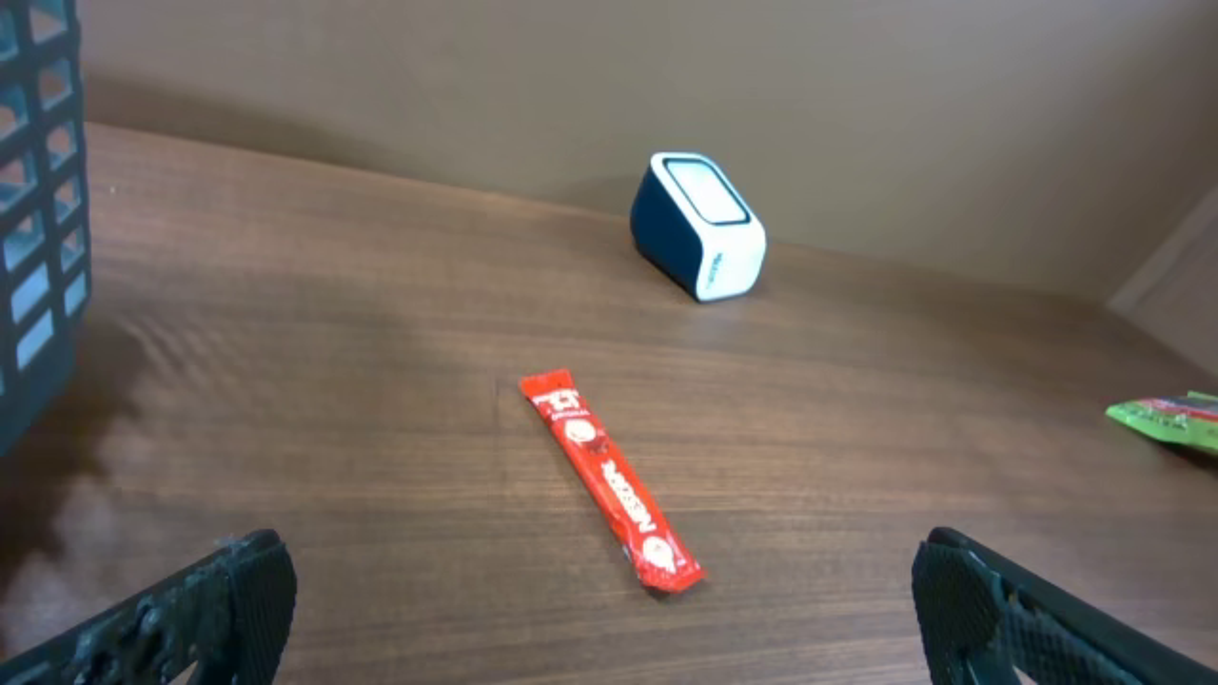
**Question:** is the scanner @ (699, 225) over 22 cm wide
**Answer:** no

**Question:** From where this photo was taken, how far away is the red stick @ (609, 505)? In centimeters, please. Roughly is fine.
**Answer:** 31 cm

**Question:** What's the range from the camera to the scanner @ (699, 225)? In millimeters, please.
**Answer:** 516 mm

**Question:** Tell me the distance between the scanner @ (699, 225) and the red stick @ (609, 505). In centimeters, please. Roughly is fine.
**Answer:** 28 cm

